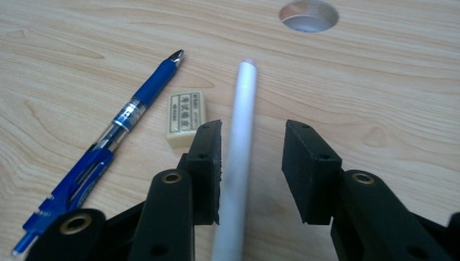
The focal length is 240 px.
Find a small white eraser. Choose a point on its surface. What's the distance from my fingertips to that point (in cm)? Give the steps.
Where the fingertips would meet: at (248, 144), depth ≈ 11.2 cm
Small white eraser: at (186, 102), depth ≈ 14.2 cm
Ahead = object depth - fingertip depth = 14.2 - 11.2 = 3.0 cm
Right of the fingertips ≈ -3.5 cm
Down from the fingertips ≈ -2.3 cm
Distance = √(ahead² + right² + down²) = √(3.0² + (-3.5)² + (-2.3)²) = 5.2 cm
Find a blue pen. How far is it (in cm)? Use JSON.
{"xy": [69, 194], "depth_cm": 12.0}
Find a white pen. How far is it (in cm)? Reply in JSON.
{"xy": [229, 238], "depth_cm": 10.6}
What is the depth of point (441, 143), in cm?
13.0
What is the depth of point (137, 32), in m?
0.205
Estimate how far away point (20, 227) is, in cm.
12.1
